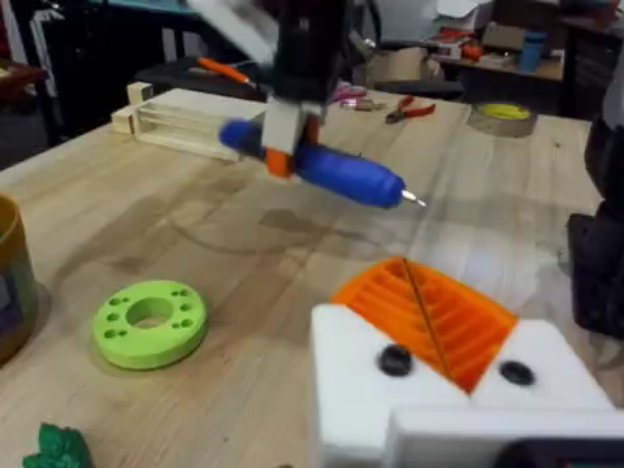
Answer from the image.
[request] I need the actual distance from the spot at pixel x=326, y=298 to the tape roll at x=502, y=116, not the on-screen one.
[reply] 0.537 m
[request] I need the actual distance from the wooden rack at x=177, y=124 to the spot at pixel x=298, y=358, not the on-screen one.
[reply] 0.466 m
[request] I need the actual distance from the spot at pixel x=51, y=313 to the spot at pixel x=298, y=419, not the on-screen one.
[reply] 0.235 m
